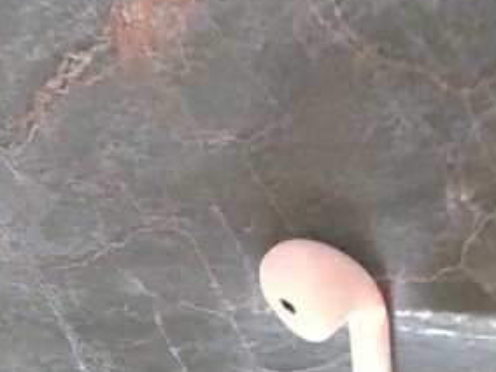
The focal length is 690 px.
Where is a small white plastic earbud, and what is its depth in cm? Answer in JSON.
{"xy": [318, 288], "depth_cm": 10.5}
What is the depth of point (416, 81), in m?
0.092
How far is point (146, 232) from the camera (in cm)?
11.6
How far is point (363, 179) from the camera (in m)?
0.101
